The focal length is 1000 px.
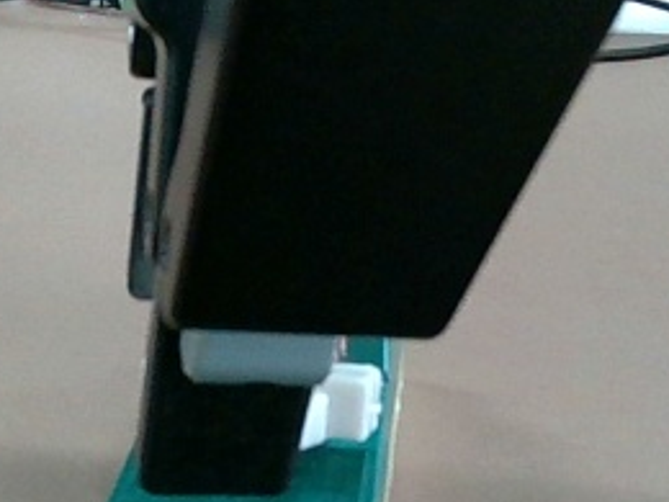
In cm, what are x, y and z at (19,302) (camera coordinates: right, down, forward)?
(-9.0, 1.5, 28.2)

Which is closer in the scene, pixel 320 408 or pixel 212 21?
pixel 212 21

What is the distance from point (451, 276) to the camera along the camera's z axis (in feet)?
0.36

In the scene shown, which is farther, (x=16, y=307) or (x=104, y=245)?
(x=104, y=245)

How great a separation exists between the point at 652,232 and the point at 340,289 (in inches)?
9.73

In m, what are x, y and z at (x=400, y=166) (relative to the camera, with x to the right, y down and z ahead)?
(0.006, -0.008, 0.099)

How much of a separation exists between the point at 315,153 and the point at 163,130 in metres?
0.02

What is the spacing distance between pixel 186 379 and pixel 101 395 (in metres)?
0.12

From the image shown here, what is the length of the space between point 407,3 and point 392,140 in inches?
0.55

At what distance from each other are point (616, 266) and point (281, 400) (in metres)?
0.20

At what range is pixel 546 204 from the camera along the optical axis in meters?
0.35

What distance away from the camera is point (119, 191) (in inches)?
14.21

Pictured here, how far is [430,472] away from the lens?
0.696 feet

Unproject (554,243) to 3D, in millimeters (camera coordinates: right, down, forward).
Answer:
(70, -2, 323)

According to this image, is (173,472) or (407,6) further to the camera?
(173,472)

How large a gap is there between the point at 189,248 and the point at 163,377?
0.099 ft

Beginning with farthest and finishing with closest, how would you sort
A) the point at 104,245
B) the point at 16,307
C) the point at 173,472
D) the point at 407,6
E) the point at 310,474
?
the point at 104,245 → the point at 16,307 → the point at 310,474 → the point at 173,472 → the point at 407,6

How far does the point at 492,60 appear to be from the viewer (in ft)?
0.30

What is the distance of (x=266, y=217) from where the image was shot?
10.0cm

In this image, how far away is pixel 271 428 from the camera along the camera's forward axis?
0.439 feet

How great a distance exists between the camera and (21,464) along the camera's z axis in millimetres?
212

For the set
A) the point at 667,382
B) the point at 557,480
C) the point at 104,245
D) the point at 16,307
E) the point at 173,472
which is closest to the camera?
the point at 173,472

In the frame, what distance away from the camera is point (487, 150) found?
0.324 feet
